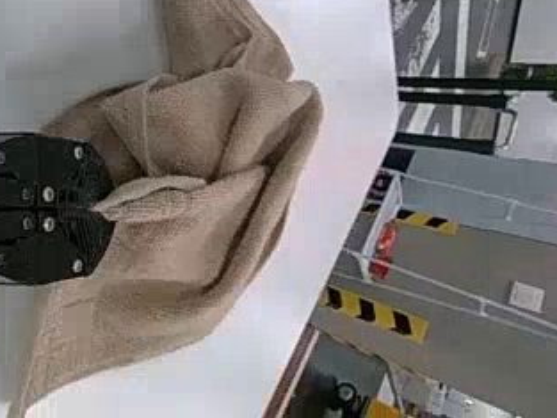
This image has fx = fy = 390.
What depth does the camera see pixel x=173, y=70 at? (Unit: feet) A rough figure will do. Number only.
1
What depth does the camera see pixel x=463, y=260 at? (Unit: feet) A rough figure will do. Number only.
7
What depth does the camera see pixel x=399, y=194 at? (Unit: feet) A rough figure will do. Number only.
7
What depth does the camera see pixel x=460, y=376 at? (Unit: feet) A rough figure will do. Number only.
7
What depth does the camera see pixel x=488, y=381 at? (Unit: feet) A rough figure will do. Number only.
7
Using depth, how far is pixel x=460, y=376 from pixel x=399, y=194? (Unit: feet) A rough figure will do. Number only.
3
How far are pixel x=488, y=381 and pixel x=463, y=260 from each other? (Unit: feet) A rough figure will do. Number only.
2
